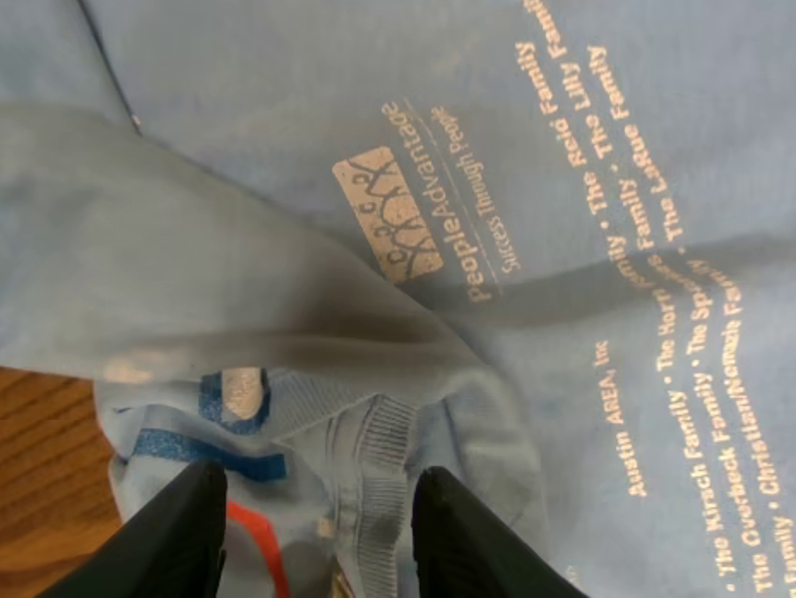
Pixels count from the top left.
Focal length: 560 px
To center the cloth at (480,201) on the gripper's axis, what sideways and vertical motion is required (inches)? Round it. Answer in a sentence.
To line the gripper up with the cloth at (480,201) in its own frame, it should move 2 inches right and 1 inch up.

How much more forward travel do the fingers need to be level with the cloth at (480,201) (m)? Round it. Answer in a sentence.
Depth-wise, along the approach, the cloth at (480,201) lies in front of the fingers by 0.09 meters.

